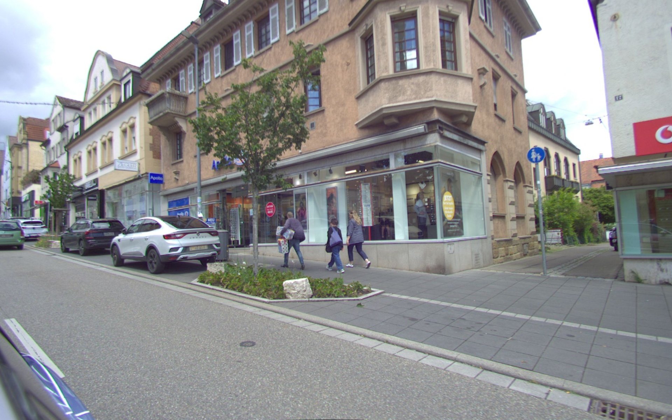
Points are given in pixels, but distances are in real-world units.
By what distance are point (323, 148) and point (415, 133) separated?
10.9 ft

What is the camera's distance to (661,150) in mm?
6649

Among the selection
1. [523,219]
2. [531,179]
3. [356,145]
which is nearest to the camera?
[356,145]

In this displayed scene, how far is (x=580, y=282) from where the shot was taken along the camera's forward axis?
7661 mm

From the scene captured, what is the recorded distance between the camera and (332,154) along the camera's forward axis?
36.3 feet

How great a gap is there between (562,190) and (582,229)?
6090mm

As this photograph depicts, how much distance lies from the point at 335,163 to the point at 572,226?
2132cm

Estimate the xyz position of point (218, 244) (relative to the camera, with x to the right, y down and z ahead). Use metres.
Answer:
(-3.29, 1.01, 10.27)

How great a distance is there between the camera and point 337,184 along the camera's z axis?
11878mm

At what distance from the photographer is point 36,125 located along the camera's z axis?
50360 millimetres

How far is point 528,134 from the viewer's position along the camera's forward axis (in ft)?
54.4

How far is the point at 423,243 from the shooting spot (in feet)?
30.1

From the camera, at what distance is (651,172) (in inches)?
292

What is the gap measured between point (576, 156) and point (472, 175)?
106ft

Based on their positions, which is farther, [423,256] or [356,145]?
[356,145]

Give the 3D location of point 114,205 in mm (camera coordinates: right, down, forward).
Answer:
(-16153, -236, 26077)

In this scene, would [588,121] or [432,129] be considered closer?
[432,129]

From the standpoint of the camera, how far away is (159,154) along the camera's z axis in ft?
72.2

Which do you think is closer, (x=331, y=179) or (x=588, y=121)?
(x=331, y=179)

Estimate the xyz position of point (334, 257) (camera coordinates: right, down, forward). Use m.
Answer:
(0.10, 1.29, 9.55)

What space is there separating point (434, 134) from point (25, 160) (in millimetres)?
59140

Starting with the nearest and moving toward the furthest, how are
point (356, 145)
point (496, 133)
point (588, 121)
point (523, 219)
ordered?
point (356, 145) < point (496, 133) < point (523, 219) < point (588, 121)

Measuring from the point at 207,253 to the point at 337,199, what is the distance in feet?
14.7
